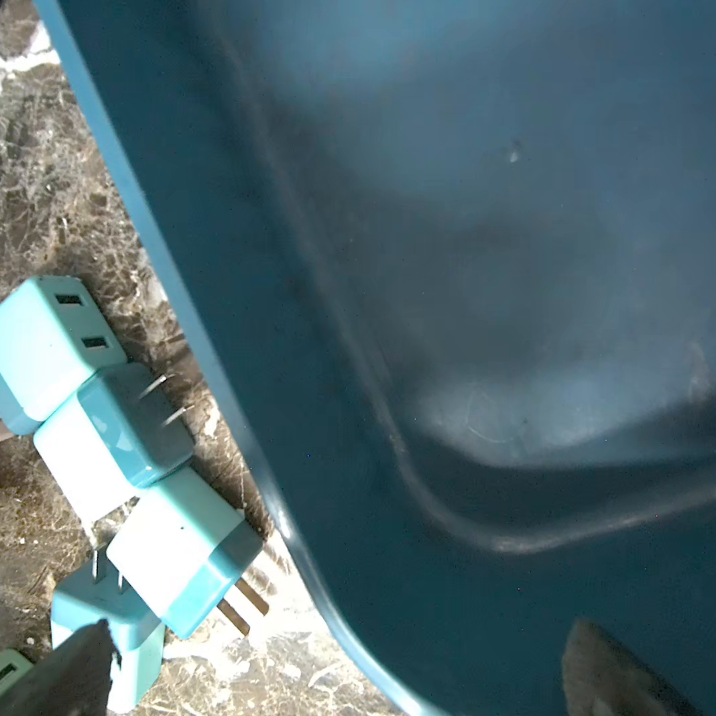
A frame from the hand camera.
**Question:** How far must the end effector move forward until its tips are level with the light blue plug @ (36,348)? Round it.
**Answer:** 0.09 meters

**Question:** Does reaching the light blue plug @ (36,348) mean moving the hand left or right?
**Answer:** Left

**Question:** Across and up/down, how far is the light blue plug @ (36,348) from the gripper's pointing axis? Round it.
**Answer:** 0.11 meters to the left; 0.03 meters up

